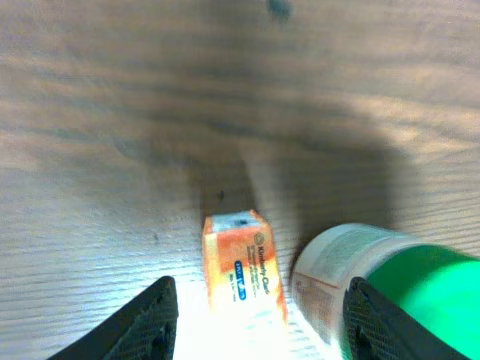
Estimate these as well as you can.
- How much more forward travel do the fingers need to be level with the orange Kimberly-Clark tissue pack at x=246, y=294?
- Close to 0.017 meters.
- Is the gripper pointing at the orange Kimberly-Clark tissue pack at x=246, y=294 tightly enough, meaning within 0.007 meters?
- No.
